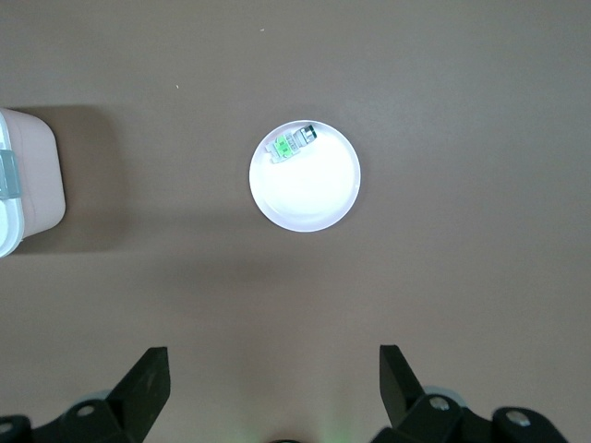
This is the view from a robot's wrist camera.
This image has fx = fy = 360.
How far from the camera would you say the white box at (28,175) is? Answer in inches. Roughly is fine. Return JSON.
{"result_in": 21}
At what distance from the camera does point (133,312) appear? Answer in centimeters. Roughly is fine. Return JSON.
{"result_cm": 67}
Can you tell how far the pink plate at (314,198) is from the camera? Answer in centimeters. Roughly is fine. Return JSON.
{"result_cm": 61}
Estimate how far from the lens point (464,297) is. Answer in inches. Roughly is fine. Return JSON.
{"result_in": 25}
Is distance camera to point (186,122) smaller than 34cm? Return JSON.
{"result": false}
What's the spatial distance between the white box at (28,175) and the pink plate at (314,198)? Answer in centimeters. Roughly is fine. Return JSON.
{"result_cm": 44}
